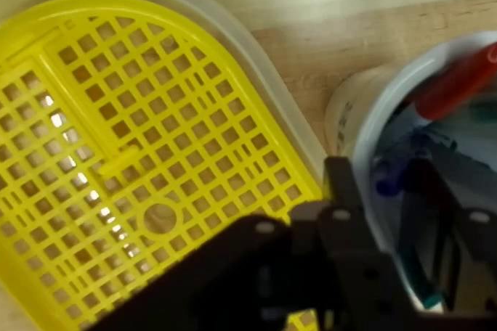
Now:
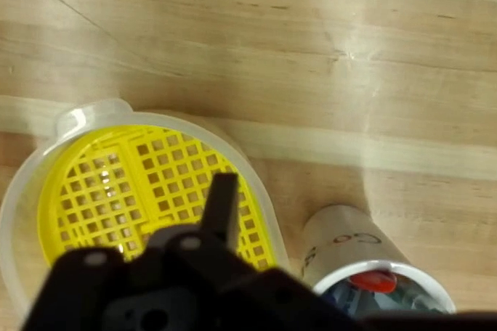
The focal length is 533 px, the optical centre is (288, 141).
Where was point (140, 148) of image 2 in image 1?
[64, 54]
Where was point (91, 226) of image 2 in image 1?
[27, 188]
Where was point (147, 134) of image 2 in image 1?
[68, 31]
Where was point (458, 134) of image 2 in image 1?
out of view
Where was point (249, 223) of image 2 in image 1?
[247, 123]
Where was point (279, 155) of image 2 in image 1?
[263, 23]
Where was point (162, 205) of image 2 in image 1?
[118, 129]
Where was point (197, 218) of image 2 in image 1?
[172, 135]
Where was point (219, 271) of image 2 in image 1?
on the gripper
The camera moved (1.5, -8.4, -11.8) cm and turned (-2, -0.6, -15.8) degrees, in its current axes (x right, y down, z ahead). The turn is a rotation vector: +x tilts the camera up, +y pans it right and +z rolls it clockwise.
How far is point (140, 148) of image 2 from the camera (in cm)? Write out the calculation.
Same point in image 1: (64, 54)
Lens distortion: small
With the camera's turn undone = (64, 54) rotated by (2, 0.6, 15.8) degrees = (103, -22)
Parallax in y = -22 − 148 = -170 px
Pixels from centre = -22 − 141 = -163 px
Depth = (focal length × move down − pixels from centre × move ahead) / parallax = (533 × (-8.4) − (-163) × (-11.8)) / (-170) = (-4477.2 − 1923.4) / (-170) = -6400.6 / (-170) = 37.7 cm
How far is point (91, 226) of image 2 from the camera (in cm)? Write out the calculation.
Same point in image 1: (27, 188)
Lens distortion: small
With the camera's turn undone = (27, 188) rotated by (2, 0.6, 15.8) degrees = (33, 98)
Parallax in y = 98 − 226 = -128 px
Pixels from centre = 98 − 141 = -43 px
Depth = (focal length × move down − pixels from centre × move ahead) / parallax = (533 × (-8.4) − (-43) × (-11.8)) / (-128) = (-4477.2 − 507.4) / (-128) = -4984.6 / (-128) = 38.9 cm
